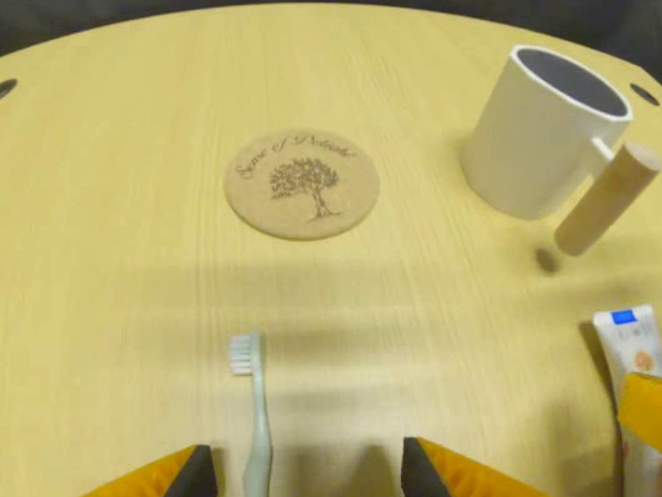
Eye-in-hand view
I'm curious how wide the round cork coaster is.
10.5 cm
Please report the distance between the lens and the slim toothbrush.
20.9 cm
What's nearer the camera in this picture, the round cork coaster or the toothpaste?
the toothpaste
